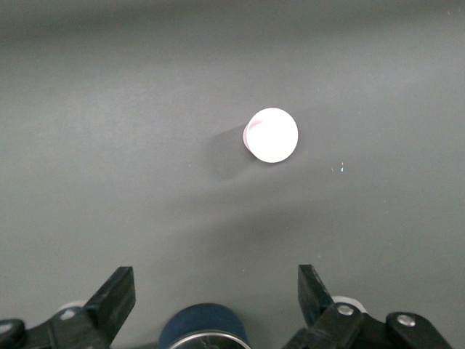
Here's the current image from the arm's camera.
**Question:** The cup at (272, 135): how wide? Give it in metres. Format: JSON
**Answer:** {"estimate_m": 0.077}

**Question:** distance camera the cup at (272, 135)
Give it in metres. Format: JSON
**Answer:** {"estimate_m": 0.405}

